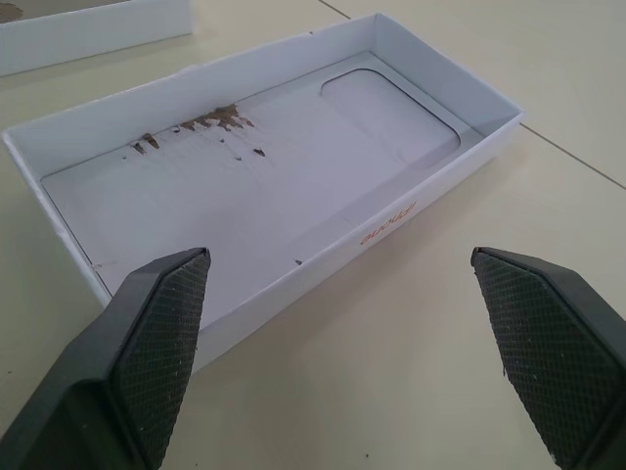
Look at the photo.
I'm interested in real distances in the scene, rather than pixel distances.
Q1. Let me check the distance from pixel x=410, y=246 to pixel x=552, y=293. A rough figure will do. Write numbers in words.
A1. eleven centimetres

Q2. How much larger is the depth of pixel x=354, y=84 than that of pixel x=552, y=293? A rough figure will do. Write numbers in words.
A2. eighteen centimetres

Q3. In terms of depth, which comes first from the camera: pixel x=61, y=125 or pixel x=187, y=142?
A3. pixel x=61, y=125

